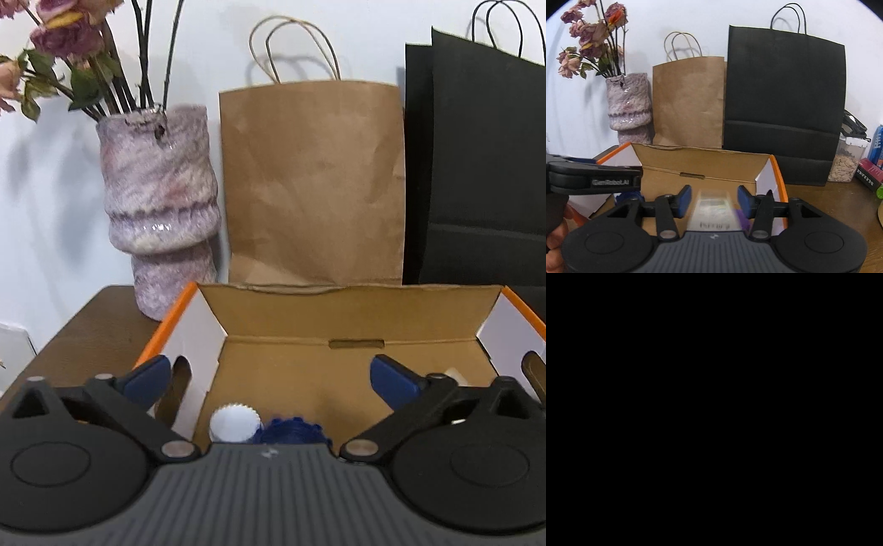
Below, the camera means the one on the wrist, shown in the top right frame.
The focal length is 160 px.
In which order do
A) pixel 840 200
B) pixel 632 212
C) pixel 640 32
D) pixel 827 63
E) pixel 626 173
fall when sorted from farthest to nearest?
pixel 640 32 > pixel 840 200 > pixel 827 63 > pixel 626 173 > pixel 632 212

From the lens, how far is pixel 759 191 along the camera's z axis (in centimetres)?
28.2

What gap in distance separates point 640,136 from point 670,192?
0.20m

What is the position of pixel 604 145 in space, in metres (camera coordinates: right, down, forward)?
(-0.493, -0.030, 0.575)

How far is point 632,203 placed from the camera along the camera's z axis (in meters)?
0.08

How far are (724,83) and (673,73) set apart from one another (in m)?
0.13

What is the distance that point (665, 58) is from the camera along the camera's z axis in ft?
1.24

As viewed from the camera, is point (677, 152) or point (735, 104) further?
point (677, 152)

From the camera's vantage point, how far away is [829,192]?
0.903 ft

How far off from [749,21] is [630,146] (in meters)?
0.44

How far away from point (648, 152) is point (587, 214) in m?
0.20

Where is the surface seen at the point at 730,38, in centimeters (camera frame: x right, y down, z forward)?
(3.0, -21.9, 24.4)

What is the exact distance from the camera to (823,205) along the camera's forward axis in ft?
0.80

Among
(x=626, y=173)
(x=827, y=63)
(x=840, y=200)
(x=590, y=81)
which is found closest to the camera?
(x=626, y=173)

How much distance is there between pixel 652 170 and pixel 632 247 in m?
0.34

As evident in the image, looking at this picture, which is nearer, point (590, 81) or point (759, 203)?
point (759, 203)

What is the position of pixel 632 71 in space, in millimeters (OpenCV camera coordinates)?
(-270, -262, 411)

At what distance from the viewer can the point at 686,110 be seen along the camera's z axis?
356 mm

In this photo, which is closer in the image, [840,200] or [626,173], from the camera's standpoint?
[626,173]

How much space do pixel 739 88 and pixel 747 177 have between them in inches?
7.12

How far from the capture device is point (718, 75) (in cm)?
32.2

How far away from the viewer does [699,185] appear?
31.5cm

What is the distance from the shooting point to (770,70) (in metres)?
0.25
